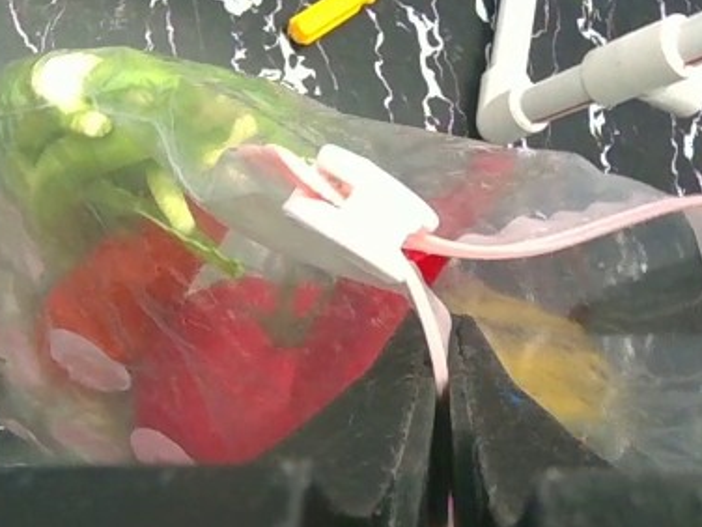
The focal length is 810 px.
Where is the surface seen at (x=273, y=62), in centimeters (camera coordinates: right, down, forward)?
(-4.4, -11.9, 48.5)

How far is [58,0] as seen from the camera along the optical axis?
43.3cm

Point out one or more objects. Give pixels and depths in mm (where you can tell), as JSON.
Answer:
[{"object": "zipper", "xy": [611, 219]}, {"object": "orange-handled screwdriver", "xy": [335, 10], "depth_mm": 491}]

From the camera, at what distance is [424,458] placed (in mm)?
93

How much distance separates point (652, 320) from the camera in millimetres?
177

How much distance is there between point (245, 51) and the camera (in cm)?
47.7

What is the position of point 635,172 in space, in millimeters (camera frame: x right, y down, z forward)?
(226, -72, 615)

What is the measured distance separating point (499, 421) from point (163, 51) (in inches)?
15.91

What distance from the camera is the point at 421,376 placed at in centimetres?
10.9

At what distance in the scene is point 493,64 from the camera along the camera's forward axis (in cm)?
53.9

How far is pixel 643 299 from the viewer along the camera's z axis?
174 mm

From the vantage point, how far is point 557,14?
0.599 metres

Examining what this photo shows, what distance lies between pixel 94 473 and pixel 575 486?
2.0 centimetres

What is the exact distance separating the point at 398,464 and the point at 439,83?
48.3 centimetres
